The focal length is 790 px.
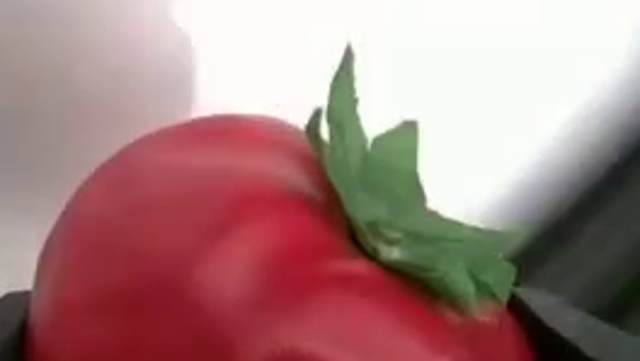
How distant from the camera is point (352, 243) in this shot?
8.3cm

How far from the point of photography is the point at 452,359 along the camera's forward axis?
0.078 meters

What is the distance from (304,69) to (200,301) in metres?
0.090

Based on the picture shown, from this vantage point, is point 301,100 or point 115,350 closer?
point 115,350

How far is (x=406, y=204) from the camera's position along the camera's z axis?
3.42 inches

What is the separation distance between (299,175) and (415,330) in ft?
0.069

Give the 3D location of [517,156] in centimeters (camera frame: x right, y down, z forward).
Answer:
(4.7, -0.6, 20.2)

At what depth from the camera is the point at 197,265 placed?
0.076 metres

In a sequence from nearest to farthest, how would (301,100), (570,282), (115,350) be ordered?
(115,350) < (301,100) < (570,282)

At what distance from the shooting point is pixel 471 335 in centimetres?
8.2

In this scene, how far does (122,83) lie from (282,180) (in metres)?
0.064

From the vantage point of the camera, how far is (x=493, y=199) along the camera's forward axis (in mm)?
205

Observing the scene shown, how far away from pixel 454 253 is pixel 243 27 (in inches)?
3.06

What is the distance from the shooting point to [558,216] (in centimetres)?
22.2

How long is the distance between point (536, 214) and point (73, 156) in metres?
0.128

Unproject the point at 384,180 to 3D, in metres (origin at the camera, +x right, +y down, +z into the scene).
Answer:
(0.007, 0.000, 0.088)

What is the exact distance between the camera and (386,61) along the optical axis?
0.168 metres

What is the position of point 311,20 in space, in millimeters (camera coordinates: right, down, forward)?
(-2, -31, 153)

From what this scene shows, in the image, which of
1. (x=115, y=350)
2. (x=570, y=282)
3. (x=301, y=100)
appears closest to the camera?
(x=115, y=350)

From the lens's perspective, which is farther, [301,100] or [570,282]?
[570,282]

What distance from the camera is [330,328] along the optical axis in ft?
0.244
